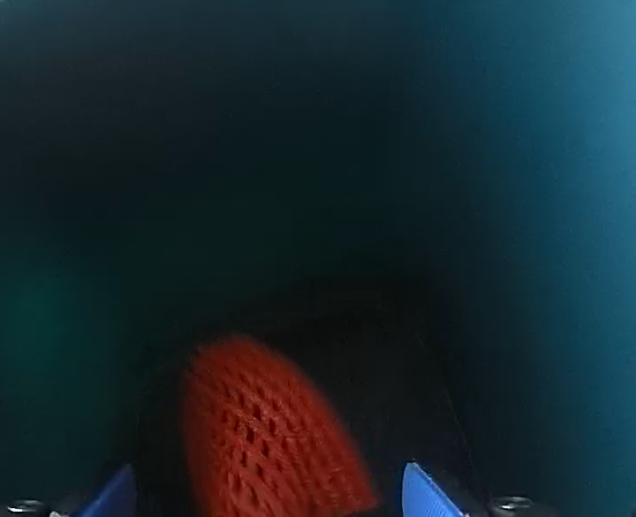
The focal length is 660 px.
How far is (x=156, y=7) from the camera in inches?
6.16

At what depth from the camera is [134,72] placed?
0.177m

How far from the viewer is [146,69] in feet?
0.585

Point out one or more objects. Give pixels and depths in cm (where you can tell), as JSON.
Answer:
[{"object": "dark teal trash bin", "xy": [630, 97], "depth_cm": 17.3}, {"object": "red foam fruit net", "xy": [276, 449]}]

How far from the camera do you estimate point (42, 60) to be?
0.516 feet

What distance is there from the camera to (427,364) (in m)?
0.386

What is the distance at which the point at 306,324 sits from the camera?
38.8 centimetres

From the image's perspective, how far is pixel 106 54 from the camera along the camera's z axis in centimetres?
16.5
